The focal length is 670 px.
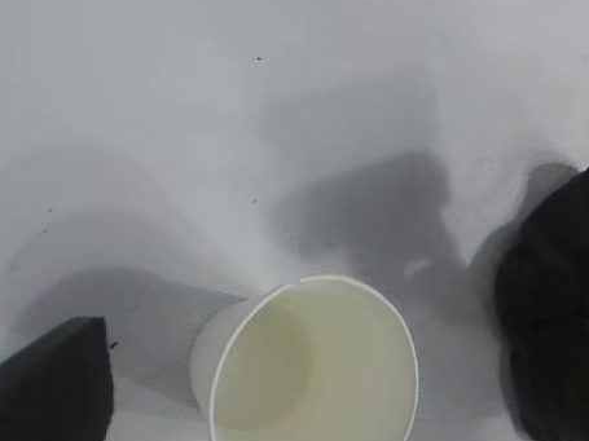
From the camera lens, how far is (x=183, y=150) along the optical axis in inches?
10.63

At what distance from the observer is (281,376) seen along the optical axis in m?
0.274

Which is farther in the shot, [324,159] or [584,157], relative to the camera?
[584,157]

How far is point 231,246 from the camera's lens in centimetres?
27.3

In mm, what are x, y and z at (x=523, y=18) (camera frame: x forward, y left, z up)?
(337, -118, 105)

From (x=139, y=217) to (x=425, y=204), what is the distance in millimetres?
128

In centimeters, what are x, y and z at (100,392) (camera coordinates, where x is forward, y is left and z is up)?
(12.2, 3.4, -3.0)

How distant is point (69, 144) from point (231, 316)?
0.292 ft

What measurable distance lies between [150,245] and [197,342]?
0.041 m

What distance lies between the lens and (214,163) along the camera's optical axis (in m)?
0.274

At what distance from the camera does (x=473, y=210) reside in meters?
0.315

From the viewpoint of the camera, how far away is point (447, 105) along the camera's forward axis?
0.316m

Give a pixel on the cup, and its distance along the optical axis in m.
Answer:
[315, 411], 0.260 m

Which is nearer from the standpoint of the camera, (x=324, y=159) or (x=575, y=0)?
(x=324, y=159)

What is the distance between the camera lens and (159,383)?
25.9cm

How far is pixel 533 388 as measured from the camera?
309mm

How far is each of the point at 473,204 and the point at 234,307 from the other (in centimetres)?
13.1

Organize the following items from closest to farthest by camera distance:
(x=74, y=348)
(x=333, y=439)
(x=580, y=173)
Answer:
(x=74, y=348) < (x=333, y=439) < (x=580, y=173)
